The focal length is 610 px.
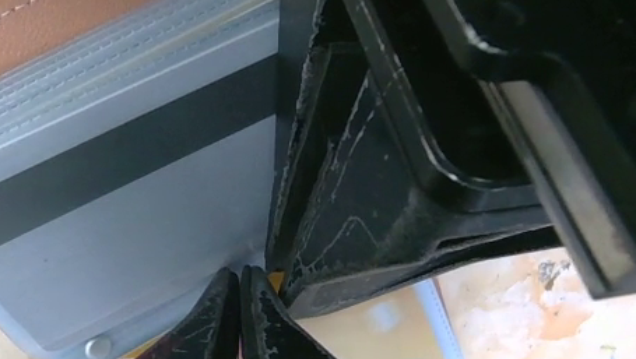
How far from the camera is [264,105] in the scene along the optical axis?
0.120 meters

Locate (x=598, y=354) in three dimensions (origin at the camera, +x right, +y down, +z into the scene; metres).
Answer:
(0.101, 0.063, 0.226)

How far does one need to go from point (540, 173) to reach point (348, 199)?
0.033 m

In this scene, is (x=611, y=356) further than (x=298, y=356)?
Yes

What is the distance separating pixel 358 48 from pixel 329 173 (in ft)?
0.063

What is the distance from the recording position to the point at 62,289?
121 millimetres

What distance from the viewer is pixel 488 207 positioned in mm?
63

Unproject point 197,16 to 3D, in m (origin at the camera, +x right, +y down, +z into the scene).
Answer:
(-0.022, -0.030, 0.110)

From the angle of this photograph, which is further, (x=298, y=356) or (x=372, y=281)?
(x=372, y=281)

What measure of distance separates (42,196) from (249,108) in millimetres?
43

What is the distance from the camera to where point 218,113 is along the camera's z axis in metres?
0.117

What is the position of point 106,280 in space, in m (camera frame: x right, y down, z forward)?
(-0.045, 0.021, 0.124)

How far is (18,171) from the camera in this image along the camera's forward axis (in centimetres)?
10.6

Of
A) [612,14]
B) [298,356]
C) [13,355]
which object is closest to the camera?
[612,14]

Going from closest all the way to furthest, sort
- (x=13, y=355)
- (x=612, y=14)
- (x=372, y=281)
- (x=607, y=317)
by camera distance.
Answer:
(x=612, y=14)
(x=372, y=281)
(x=13, y=355)
(x=607, y=317)

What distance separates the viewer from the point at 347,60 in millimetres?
92

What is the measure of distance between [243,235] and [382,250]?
0.063 m

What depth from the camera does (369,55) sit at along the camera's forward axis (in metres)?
0.073

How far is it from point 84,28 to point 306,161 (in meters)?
0.048

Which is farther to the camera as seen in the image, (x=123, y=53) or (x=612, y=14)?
(x=123, y=53)

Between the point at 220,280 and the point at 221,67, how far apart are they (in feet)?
0.148

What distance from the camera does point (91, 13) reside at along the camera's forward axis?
108mm

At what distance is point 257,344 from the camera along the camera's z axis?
0.093 meters
